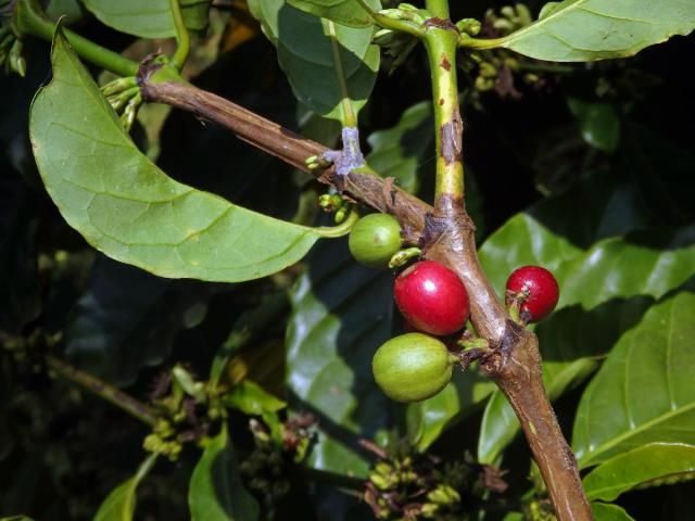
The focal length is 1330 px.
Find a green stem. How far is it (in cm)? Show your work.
Location: (446, 114)
Edges: (440, 3), (449, 210)
Size in the image = sqrt((449 - 440)^2 + (210 - 3)^2) = 207 px
Actual size ≈ 3.9 cm
Distance from the camera = focal length * actual size / size in the image = 1330 * 3.9 / 207 = 25.1 cm
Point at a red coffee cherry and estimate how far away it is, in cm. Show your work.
Location: (432, 297)
Edges: (403, 271), (463, 327)
Size in the image = sqrt((463 - 403)^2 + (327 - 271)^2) = 82 px
Actual size ≈ 1.5 cm
Distance from the camera = focal length * actual size / size in the image = 1330 * 1.5 / 82 = 24.3 cm
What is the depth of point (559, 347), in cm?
33.2
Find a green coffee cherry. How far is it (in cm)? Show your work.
Location: (413, 367)
Edges: (373, 372), (457, 360)
Size in the image = sqrt((457 - 373)^2 + (372 - 360)^2) = 85 px
Actual size ≈ 1.5 cm
Distance from the camera = focal length * actual size / size in the image = 1330 * 1.5 / 85 = 23.5 cm
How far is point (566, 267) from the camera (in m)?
0.352
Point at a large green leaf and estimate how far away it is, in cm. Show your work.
Location: (142, 193)
Edges: (32, 113), (262, 276)
Size in the image = sqrt((262 - 32)^2 + (276 - 113)^2) = 282 px
Actual size ≈ 5.6 cm
Distance from the camera = focal length * actual size / size in the image = 1330 * 5.6 / 282 = 26.4 cm
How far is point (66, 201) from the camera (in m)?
0.260
